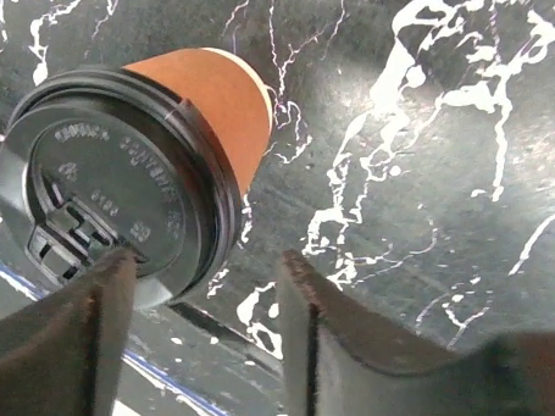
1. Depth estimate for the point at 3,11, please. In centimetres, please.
26.2
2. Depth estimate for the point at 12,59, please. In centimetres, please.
27.5
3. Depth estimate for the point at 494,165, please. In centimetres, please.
22.9
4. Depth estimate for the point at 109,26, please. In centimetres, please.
24.8
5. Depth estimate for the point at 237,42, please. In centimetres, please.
23.4
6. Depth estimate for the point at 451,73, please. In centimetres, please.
21.6
